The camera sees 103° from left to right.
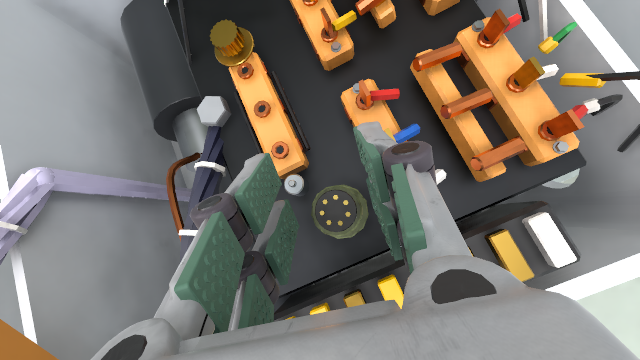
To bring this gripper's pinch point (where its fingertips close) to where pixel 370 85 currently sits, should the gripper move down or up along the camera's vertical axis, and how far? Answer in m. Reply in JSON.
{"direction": "up", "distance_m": 0.079}

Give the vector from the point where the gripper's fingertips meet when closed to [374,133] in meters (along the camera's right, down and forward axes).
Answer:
(0.021, -0.028, -0.020)

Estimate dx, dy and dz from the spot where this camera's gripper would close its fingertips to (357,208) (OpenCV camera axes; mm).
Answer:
(21, 9, 26)

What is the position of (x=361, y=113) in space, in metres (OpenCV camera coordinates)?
(0.031, -0.050, 0.192)

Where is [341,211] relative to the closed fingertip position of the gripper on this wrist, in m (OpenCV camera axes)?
(0.011, 0.011, 0.026)

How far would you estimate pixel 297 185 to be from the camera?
0.193 metres

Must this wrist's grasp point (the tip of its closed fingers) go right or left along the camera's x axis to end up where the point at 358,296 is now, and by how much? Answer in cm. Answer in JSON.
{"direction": "right", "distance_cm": 2.3}

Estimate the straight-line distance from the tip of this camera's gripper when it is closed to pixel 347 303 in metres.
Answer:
0.080

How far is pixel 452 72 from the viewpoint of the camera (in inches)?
8.01

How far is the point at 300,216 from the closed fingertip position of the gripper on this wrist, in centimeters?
8.6

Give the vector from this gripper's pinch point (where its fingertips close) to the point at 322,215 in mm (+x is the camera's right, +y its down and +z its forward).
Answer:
(0, 14, 28)

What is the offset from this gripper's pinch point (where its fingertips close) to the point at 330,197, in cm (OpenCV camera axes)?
(0.5, 0.3, 2.8)

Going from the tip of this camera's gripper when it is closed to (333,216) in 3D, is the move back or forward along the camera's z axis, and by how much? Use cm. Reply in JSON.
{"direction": "forward", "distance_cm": 2.6}

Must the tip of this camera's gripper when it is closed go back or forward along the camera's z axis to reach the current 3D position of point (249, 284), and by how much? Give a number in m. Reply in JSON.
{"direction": "back", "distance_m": 0.033}

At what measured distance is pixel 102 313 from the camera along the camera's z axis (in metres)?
0.286

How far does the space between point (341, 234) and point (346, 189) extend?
0.090 feet

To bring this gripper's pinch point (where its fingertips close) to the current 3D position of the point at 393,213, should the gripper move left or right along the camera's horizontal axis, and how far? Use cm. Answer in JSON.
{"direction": "right", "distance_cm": 3.0}

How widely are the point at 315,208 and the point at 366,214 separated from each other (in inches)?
1.75

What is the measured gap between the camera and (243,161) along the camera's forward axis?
0.226m

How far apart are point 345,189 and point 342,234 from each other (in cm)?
2.7
